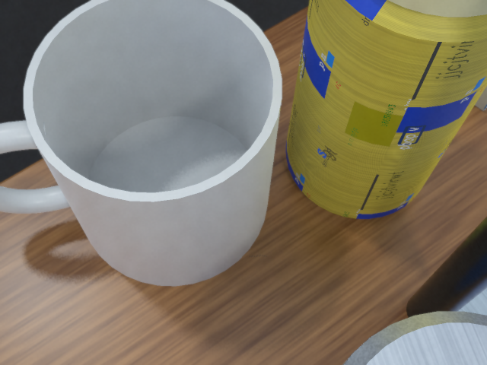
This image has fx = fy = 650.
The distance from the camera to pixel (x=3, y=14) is 596 mm.
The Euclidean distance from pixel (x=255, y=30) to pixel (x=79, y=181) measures 80 mm.
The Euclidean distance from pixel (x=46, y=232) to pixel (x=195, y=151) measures 75 mm.
